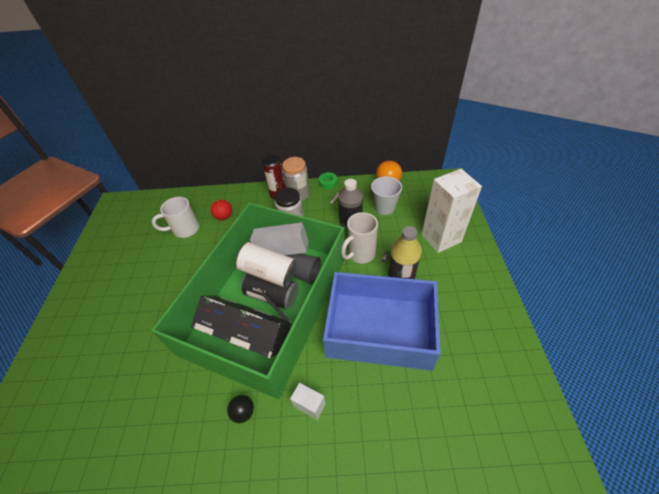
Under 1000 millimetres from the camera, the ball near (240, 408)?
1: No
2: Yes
2
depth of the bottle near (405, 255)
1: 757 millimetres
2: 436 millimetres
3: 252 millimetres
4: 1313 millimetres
1
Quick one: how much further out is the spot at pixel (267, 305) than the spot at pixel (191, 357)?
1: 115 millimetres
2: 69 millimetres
1
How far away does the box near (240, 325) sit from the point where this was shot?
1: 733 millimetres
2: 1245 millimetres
1
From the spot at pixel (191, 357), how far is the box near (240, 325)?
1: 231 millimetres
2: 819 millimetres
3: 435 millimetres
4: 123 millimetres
4
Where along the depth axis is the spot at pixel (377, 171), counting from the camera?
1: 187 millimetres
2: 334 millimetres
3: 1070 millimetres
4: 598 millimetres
3
